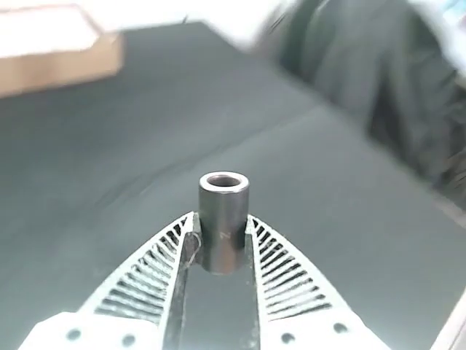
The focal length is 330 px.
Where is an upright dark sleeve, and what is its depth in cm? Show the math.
Location: (224, 201)
Edge pixels: (221, 274), (224, 171)
Size in pixels = √((224 - 221)² + (274 - 171)²) = 103 px
Physical size ≈ 4.1 cm
Depth = focal length · physical size / size in pixels = 330 · 4.1 / 103 = 13.1 cm
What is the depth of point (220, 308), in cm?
29.8
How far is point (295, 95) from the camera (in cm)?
55.3
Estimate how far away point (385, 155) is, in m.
0.501
